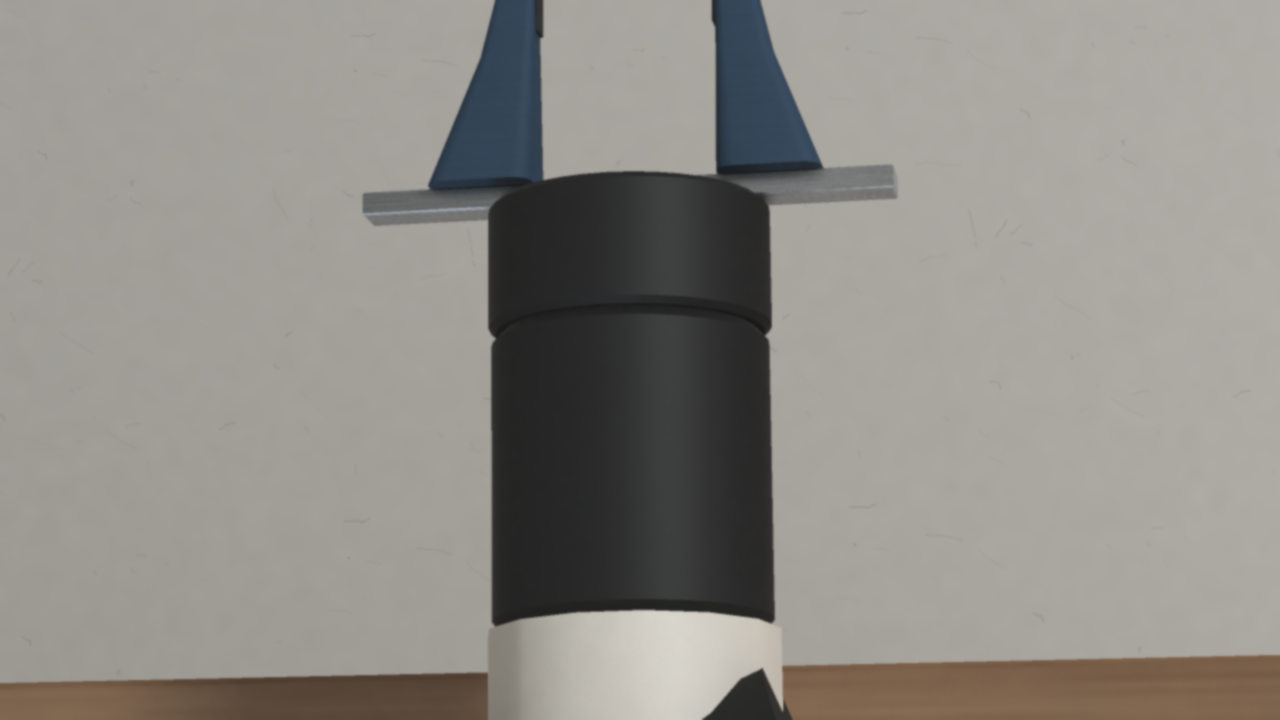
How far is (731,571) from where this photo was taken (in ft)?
2.889

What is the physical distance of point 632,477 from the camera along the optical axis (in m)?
0.876

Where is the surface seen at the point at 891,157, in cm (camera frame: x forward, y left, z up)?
(178.6, -12.2, 9.8)

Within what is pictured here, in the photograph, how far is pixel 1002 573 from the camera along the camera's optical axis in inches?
68.31

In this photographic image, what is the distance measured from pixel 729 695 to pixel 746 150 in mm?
138

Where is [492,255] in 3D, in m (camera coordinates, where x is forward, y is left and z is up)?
(0.914, 0.037, 0.026)

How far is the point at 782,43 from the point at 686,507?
95.0cm

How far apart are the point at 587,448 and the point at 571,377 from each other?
1.8 cm

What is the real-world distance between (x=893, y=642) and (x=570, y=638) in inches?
34.61

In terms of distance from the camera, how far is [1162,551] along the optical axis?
5.665 feet

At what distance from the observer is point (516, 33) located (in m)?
0.934

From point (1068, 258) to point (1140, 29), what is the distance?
0.118 m

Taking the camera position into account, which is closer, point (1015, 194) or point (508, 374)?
point (508, 374)

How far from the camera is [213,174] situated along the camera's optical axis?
1.834 meters

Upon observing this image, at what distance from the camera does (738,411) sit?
2.926 feet

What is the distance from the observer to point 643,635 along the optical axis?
86.6cm

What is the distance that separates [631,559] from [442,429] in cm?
92.2

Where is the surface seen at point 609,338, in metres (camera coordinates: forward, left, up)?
(0.884, 0.007, 0.005)

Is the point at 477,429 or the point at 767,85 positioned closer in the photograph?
the point at 767,85

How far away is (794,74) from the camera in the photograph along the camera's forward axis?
1.802 meters
